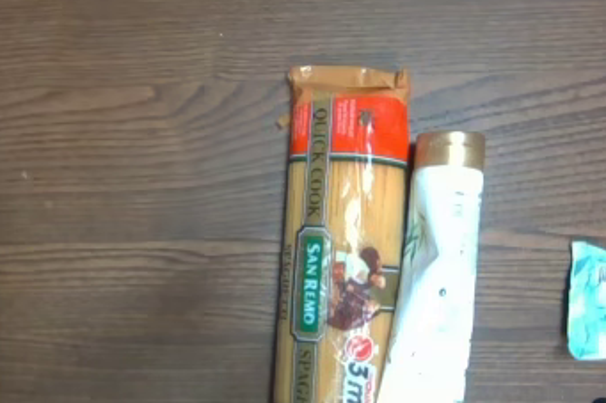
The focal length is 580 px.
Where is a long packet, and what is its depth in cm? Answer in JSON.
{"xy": [342, 249], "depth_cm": 40.2}
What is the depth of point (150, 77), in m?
0.458
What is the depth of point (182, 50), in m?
0.458
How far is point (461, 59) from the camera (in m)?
0.445
